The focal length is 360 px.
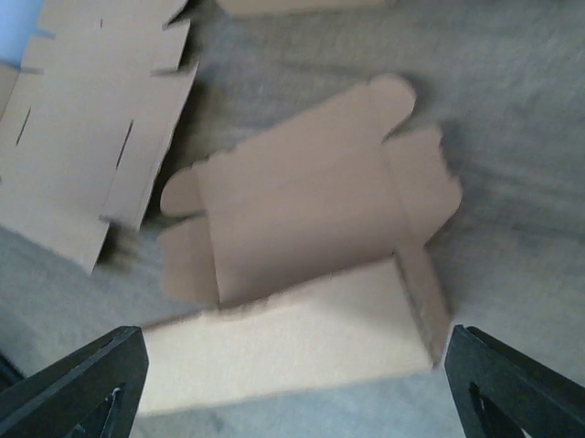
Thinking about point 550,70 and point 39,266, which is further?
point 39,266

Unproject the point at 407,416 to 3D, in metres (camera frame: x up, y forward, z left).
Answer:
(-0.127, 0.228, -0.075)

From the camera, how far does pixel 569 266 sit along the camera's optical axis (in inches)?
8.11

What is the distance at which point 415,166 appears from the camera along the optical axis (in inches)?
10.24

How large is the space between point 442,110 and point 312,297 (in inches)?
7.07

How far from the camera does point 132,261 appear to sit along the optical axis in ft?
1.231

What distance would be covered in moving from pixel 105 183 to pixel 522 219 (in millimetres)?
418

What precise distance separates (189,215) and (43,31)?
48.0 centimetres

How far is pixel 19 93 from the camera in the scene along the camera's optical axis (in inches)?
22.49

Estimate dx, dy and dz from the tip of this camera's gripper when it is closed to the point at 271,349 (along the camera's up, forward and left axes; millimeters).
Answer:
(-30, 81, 11)

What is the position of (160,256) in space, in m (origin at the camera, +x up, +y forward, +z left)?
(-0.038, 0.358, 0.131)

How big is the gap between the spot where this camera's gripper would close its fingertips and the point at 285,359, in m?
0.085

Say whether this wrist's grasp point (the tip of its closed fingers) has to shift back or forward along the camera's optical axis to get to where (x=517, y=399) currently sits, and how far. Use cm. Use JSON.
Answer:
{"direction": "back", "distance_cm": 2.9}

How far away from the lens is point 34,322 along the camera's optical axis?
0.431 m

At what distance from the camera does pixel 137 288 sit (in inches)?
14.26

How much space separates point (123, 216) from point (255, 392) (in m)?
0.283

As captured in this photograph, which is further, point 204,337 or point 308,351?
point 204,337

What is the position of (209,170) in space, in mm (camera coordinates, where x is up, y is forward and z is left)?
(48, 353, 80)

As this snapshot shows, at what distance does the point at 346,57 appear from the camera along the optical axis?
308 mm

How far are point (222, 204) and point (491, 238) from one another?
0.223 meters

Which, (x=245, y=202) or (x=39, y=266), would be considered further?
(x=39, y=266)

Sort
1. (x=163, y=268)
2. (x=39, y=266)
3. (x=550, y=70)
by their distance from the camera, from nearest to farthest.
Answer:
(x=550, y=70) → (x=163, y=268) → (x=39, y=266)

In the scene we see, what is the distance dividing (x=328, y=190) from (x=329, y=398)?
0.155 metres

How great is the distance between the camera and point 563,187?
21.6 cm

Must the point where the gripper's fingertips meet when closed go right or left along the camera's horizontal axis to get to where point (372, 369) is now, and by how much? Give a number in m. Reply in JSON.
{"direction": "right", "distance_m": 0.034}

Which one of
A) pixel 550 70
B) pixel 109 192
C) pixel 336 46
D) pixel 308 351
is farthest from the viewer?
pixel 109 192

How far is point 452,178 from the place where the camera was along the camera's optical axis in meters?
0.246
